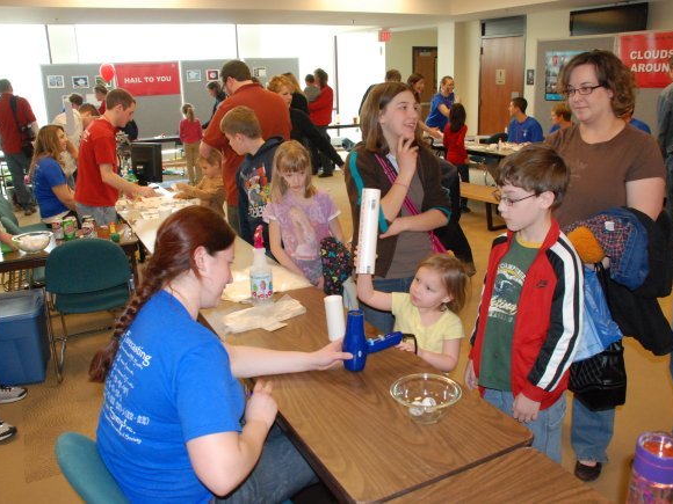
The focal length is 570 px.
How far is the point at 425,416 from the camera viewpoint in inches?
51.9

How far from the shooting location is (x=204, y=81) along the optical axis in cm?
1100

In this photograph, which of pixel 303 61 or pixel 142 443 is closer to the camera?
pixel 142 443

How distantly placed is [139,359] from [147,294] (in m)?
0.18

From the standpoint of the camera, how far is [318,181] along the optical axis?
914cm

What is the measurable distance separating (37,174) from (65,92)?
22.4ft

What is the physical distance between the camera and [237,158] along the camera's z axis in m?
3.65

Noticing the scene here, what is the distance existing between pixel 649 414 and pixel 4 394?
336 cm

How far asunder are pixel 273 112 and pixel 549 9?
23.9 feet

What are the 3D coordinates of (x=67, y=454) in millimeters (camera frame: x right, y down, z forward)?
(-560, 423, 1187)

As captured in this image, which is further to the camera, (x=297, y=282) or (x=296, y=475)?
(x=297, y=282)

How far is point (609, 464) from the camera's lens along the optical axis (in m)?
2.37

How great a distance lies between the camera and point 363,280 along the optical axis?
1.82 metres

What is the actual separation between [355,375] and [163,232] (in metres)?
0.64

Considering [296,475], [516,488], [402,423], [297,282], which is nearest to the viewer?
[516,488]

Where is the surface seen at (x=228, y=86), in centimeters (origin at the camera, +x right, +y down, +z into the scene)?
(-74, -114, 390)

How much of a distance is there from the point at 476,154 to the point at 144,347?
6.71m

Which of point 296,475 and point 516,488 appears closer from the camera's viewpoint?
point 516,488

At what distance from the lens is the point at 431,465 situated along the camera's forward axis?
1.17 metres

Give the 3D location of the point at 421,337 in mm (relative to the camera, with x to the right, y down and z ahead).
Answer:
(284, 286, 1899)

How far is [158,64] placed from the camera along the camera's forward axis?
10.7 metres

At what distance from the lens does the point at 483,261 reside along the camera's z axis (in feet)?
16.9

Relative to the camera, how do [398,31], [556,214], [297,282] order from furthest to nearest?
1. [398,31]
2. [297,282]
3. [556,214]
